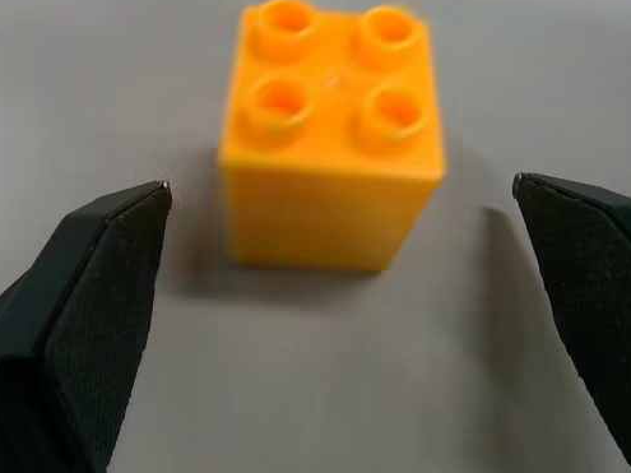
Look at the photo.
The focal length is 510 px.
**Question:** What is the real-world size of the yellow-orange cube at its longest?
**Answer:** In real life, the yellow-orange cube is about 0.047 meters long.

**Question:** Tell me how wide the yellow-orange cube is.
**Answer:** The yellow-orange cube has a width of 0.032 meters.

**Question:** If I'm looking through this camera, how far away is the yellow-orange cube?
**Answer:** The distance between the lens and the yellow-orange cube is 0.072 meters.

